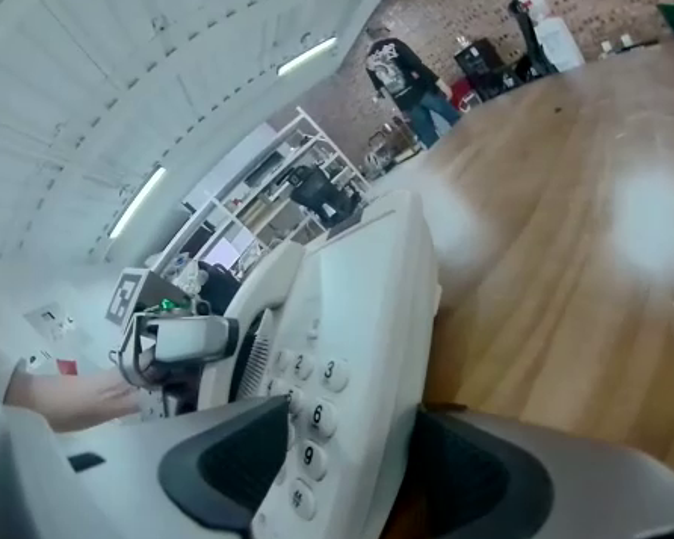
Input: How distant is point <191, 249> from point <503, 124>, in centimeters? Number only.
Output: 574.7
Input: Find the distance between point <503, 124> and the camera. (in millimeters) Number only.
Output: 280
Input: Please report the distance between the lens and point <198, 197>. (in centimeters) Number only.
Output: 493.2
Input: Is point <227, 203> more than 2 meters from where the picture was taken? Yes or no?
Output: Yes.
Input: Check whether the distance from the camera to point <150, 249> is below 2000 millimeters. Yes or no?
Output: No.
